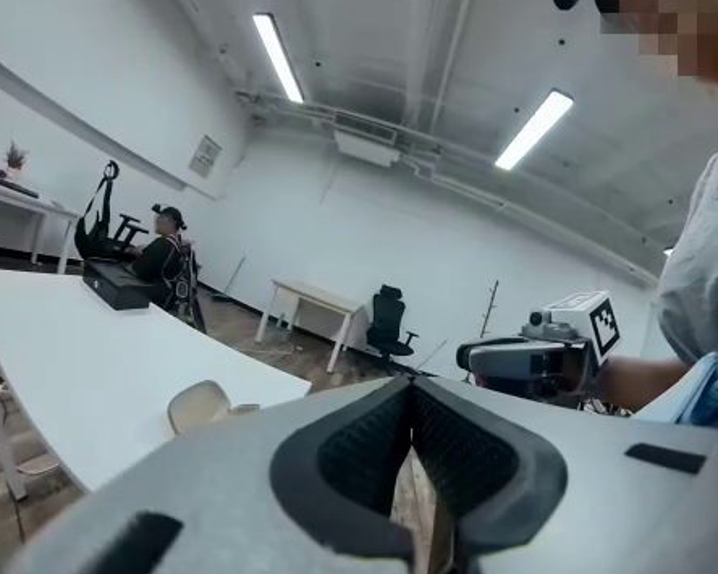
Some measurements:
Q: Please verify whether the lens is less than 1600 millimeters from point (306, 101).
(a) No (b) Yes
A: a
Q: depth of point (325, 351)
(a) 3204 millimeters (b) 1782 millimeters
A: a
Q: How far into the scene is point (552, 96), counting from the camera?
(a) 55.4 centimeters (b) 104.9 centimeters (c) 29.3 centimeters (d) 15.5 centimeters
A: b
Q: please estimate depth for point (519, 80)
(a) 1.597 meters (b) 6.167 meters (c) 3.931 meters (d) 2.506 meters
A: a
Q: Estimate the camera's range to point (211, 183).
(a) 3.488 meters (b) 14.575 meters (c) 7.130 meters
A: a
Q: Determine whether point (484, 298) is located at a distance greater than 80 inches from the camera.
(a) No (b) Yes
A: b
